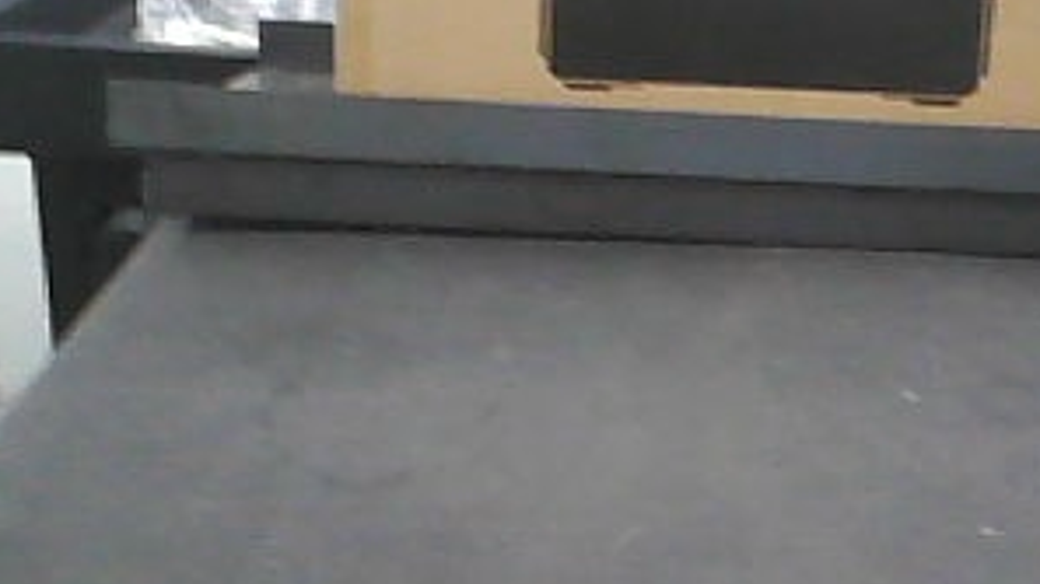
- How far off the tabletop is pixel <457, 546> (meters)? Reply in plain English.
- Its height is 0.000 m.
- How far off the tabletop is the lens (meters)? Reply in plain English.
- The camera is at 0.380 m.
